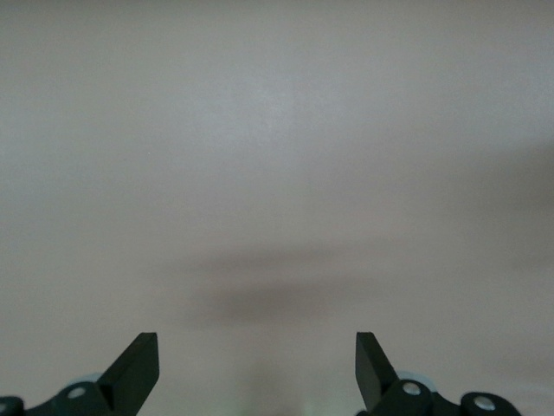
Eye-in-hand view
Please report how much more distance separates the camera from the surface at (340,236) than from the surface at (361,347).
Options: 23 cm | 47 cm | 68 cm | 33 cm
47 cm

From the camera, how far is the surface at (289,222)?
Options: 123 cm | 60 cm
60 cm

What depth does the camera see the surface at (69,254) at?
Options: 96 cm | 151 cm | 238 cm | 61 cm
61 cm

